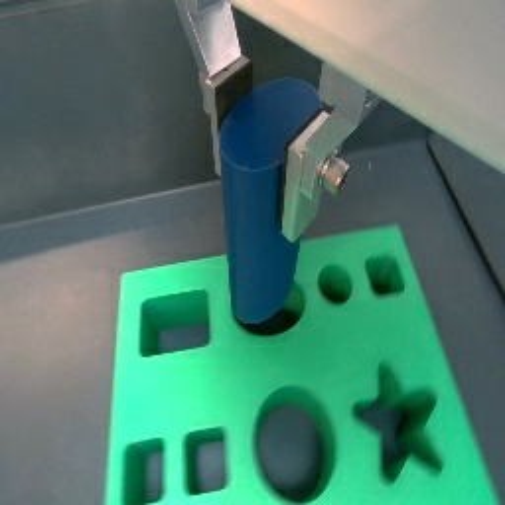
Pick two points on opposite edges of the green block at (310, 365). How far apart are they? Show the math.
Real size: about 22.8 cm
Endpoints: (117, 365), (446, 365)
Size in the image = 446 - 117 = 329 px
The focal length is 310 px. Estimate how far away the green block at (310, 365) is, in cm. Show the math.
Depth = focal length * real size / size in the image = 310 * 22.8 / 329 = 21.5 cm
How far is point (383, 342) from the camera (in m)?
0.22
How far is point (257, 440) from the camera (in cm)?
23.6
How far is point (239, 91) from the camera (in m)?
0.13
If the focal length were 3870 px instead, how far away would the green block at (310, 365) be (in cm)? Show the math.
Depth = focal length * real size / size in the image = 3870 * 22.8 / 329 = 268.2 cm
